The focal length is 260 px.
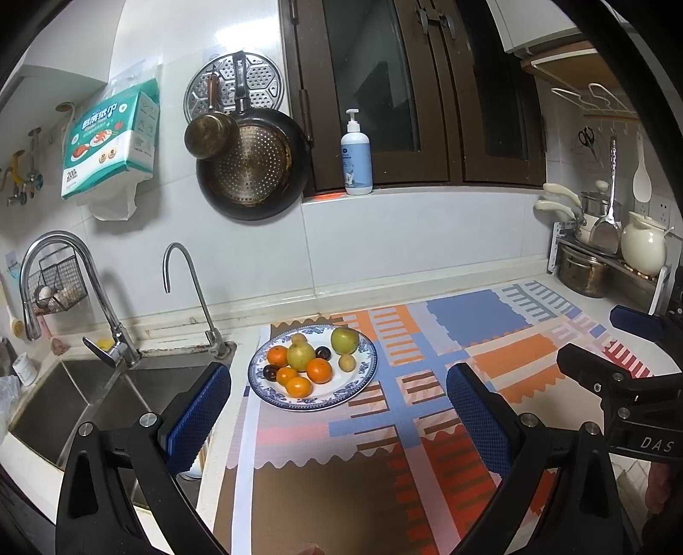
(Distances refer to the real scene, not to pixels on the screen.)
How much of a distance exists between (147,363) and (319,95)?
735 millimetres

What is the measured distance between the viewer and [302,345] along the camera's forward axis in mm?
411

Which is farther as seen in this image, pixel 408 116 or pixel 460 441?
pixel 408 116

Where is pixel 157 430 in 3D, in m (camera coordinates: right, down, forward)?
(-0.059, 0.046, 0.061)

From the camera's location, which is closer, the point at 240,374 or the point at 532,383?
the point at 532,383

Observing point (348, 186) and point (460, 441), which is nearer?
point (460, 441)

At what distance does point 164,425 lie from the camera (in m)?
0.064

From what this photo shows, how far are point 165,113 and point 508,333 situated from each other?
83.5 cm

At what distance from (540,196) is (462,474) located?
72.1 cm

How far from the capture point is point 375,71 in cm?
45.8

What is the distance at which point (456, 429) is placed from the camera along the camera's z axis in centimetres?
27.8

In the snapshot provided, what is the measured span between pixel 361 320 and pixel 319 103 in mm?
488

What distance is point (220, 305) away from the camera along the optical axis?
1.855 feet

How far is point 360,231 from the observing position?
539 millimetres

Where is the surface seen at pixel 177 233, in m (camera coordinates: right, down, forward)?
(-0.350, -0.122, 0.484)

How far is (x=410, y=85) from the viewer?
0.472 metres

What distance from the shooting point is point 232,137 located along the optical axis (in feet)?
1.229
